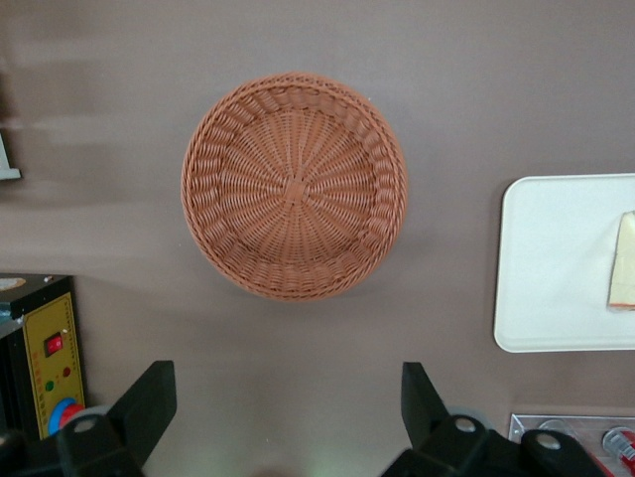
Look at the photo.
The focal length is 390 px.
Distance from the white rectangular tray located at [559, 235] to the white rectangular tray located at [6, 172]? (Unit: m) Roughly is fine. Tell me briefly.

Close to 0.79 meters.

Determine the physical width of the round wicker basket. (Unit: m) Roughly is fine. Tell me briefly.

Just about 0.29 meters.

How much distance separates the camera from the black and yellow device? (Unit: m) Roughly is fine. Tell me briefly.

0.52 meters.

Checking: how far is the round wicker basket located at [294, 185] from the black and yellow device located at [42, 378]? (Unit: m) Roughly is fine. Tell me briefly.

Straight line: 0.43 meters.

